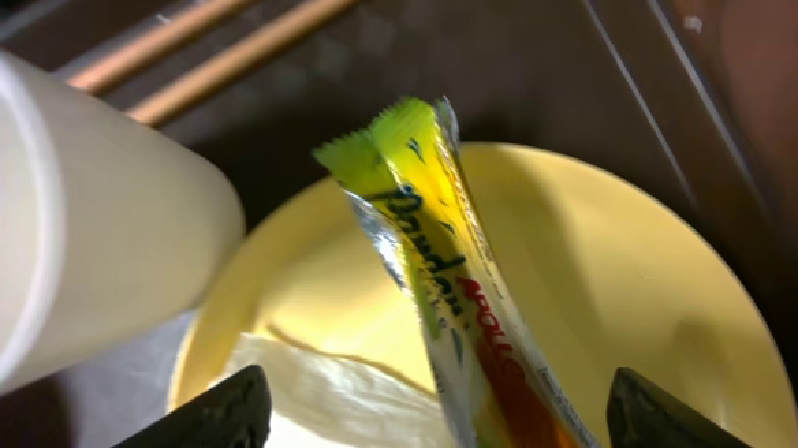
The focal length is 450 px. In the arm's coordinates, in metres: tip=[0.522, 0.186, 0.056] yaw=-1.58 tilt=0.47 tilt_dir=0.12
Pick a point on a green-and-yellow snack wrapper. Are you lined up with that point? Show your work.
Green-and-yellow snack wrapper: pixel (458, 314)
Spot straight below the gripper: (435, 392)
Offset right in the image ~ 0.006 m
Offset up in the image ~ 0.017 m
Image right, in the arm's axes = (cos(yaw), sin(yaw)) = (cos(-1.58), sin(-1.58)) = (-0.009, -1.000)
Image up, in the arm's axes = (-sin(yaw), cos(yaw)) = (1.000, -0.009)
Move = offset right * image right + offset up * image up = 0.006 * (-0.009, -1.000) + 0.017 * (1.000, -0.009) = (0.017, -0.006) m
Goal = tip + move = (0.522, 0.186) + (0.017, -0.006) = (0.539, 0.180) m
Length of the move = sqrt(0.017**2 + (-0.006)**2) = 0.018 m
Lined up (within 0.02 m)? 0.018 < 0.02, so yes
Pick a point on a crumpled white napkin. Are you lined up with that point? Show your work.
Crumpled white napkin: pixel (335, 402)
Spot straight below the gripper: (435, 392)
Offset right in the image ~ -0.037 m
Offset up in the image ~ -0.017 m
Image right, in the arm's axes = (cos(yaw), sin(yaw)) = (cos(-1.58), sin(-1.58)) = (-0.009, -1.000)
Image up, in the arm's axes = (-sin(yaw), cos(yaw)) = (1.000, -0.009)
Move = offset right * image right + offset up * image up = -0.037 * (-0.009, -1.000) + (-0.017) * (1.000, -0.009) = (-0.017, 0.037) m
Goal = tip + move = (0.522, 0.186) + (-0.017, 0.037) = (0.505, 0.223) m
Length of the move = sqrt((-0.017)**2 + 0.037**2) = 0.041 m
Lined up (within 0.02 m)? 0.041 >= 0.02, so no
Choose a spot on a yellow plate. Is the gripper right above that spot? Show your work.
Yellow plate: pixel (629, 273)
Spot straight below the gripper: (435, 392)
Offset right in the image ~ 0.060 m
Offset up in the image ~ 0.028 m
Image right, in the arm's axes = (cos(yaw), sin(yaw)) = (cos(-1.58), sin(-1.58)) = (-0.009, -1.000)
Image up, in the arm's axes = (-sin(yaw), cos(yaw)) = (1.000, -0.009)
Move = offset right * image right + offset up * image up = 0.060 * (-0.009, -1.000) + 0.028 * (1.000, -0.009) = (0.027, -0.060) m
Goal = tip + move = (0.522, 0.186) + (0.027, -0.060) = (0.549, 0.126) m
Length of the move = sqrt(0.027**2 + (-0.060)**2) = 0.066 m
Lined up (within 0.02 m)? 0.066 >= 0.02, so no
